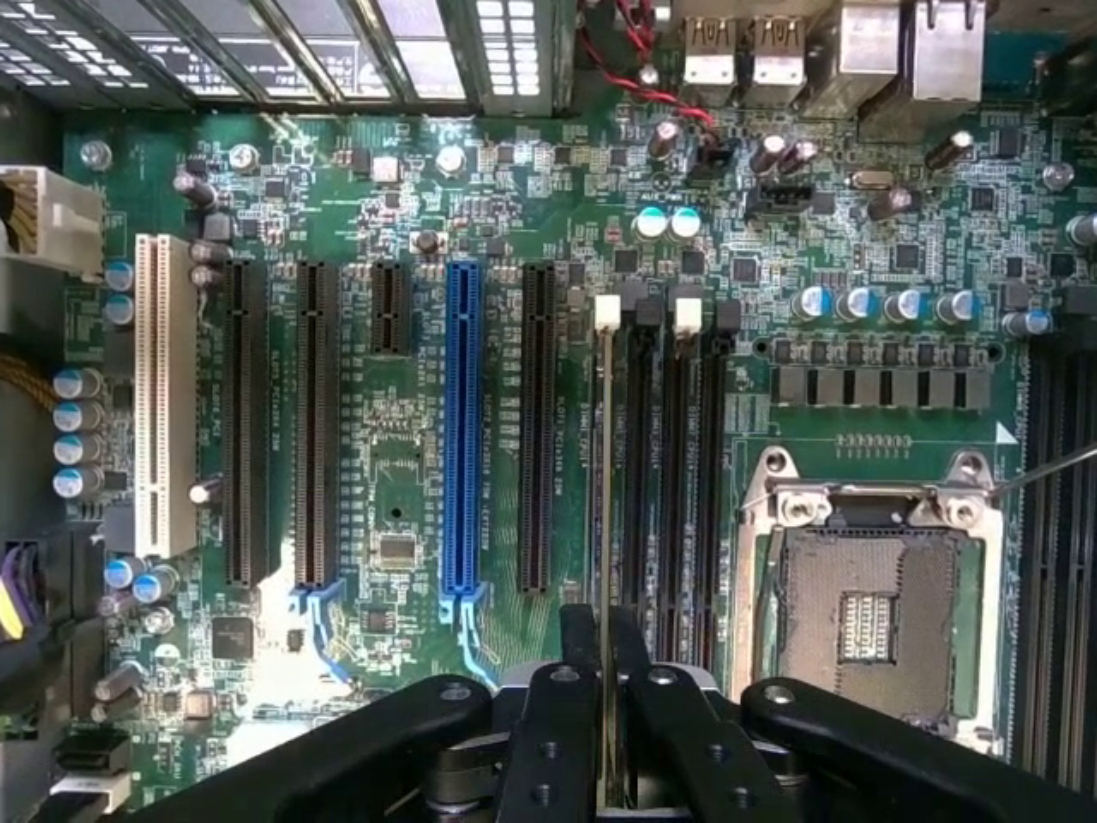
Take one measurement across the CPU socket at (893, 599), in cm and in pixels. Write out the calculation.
Real span ≈ 7.7 cm
Opposite edges: (735, 598), (1000, 601)
Span in the image = √((1000 - 735)² + (601 - 598)²) = 265 px
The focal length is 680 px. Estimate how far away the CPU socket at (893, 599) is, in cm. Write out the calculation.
Depth = focal length × real span / span in the image = 680 × 7.7 / 265 = 19.8 cm
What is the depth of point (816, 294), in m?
0.182
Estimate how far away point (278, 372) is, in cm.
19.2
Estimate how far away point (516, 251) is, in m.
0.191
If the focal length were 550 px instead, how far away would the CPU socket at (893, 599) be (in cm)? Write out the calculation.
Depth = focal length × real span / span in the image = 550 × 7.7 / 265 = 16.0 cm
